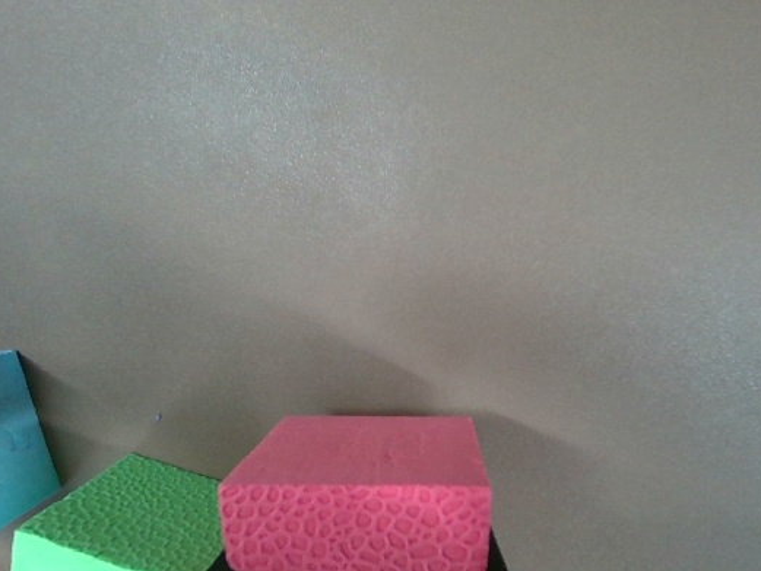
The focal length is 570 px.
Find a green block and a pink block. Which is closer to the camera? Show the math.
Green block: at (138, 529), depth ≈ 18.2 cm
Pink block: at (355, 517), depth ≈ 12.7 cm
Depths: 12.7 < 18.2
Closer: pink block
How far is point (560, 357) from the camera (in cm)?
19.5
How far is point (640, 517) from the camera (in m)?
0.204
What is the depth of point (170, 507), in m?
0.196
